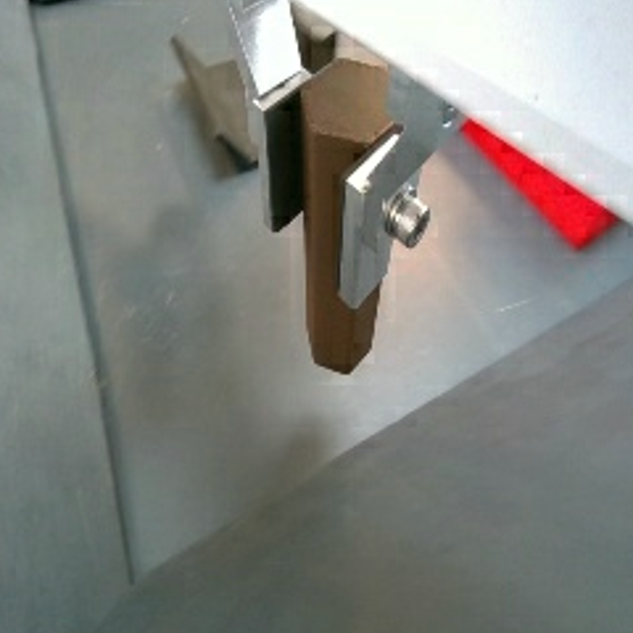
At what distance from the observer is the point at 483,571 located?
0.450ft

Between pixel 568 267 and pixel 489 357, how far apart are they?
0.101 metres

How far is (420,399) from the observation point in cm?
26.7

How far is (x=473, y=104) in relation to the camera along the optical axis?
0.229ft

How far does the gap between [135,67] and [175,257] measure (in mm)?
206

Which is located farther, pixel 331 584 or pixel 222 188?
pixel 222 188

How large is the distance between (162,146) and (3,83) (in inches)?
5.14

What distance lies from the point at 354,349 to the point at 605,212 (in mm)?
252

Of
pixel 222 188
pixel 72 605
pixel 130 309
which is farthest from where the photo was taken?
pixel 222 188

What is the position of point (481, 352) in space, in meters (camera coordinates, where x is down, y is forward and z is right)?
(0.018, 0.286, 0.113)

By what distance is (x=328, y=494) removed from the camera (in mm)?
210

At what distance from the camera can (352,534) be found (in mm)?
176

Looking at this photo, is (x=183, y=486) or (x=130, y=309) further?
(x=130, y=309)

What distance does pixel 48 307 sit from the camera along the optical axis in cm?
24.7

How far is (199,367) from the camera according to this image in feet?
0.875

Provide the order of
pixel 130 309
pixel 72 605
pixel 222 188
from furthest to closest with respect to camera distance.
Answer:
pixel 222 188
pixel 130 309
pixel 72 605

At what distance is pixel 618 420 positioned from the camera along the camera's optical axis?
0.180m

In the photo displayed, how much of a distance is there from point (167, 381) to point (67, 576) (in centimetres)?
10.0

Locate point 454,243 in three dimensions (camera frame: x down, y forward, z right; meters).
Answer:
(-0.043, 0.330, 0.110)

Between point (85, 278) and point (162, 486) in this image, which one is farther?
point (85, 278)

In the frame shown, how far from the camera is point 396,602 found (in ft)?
0.453

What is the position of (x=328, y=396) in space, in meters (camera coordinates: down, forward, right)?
(0.039, 0.264, 0.007)

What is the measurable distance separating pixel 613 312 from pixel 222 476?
10.31 inches
